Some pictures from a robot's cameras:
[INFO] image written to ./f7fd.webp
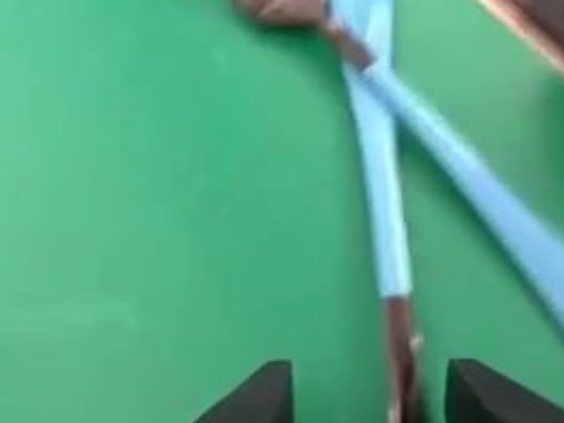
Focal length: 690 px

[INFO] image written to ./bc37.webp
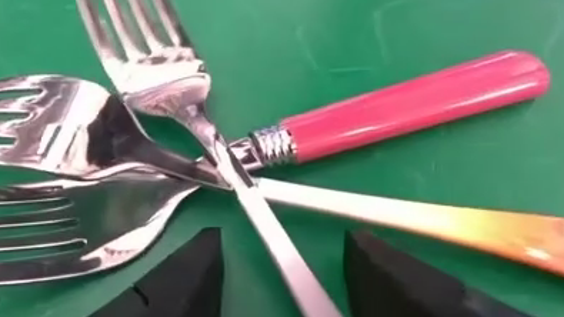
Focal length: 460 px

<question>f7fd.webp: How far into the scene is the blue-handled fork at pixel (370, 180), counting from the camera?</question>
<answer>124 mm</answer>
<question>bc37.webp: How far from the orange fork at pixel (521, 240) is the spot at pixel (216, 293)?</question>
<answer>67 mm</answer>
